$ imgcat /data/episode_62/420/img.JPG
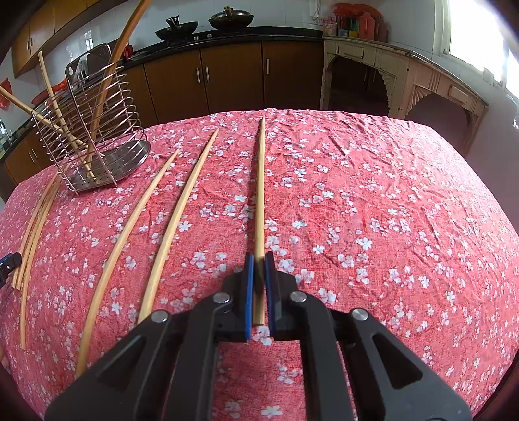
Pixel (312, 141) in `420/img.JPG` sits 23.0 centimeters from the camera.
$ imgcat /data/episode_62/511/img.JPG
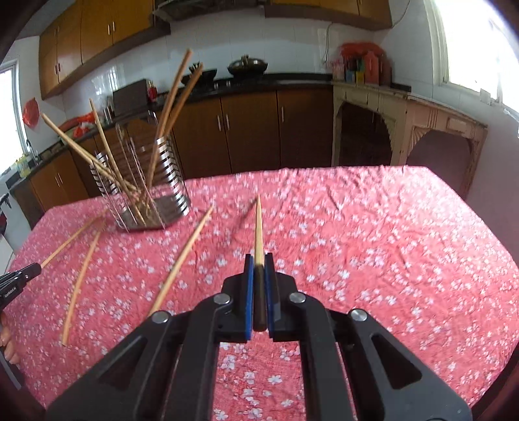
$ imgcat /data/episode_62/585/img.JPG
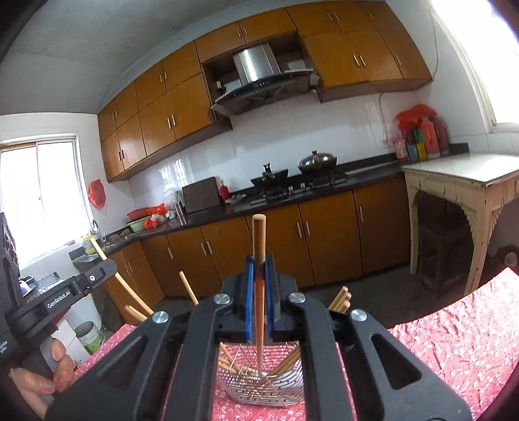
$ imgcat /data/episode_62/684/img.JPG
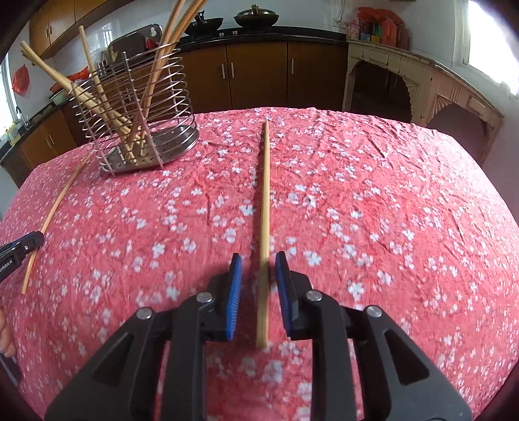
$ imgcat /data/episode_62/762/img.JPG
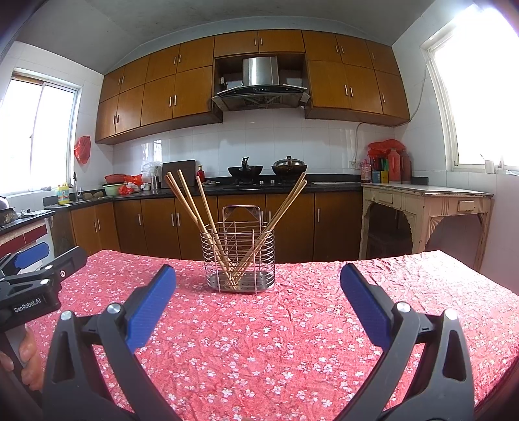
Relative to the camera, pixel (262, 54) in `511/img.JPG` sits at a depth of 137.4 centimeters.
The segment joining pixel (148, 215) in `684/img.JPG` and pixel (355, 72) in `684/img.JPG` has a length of 136.1 centimeters.
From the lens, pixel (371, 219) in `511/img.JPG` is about 26.7 centimeters away.
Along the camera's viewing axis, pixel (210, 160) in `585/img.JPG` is 194.3 centimeters out.
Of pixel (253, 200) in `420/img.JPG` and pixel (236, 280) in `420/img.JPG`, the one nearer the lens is pixel (236, 280) in `420/img.JPG`.
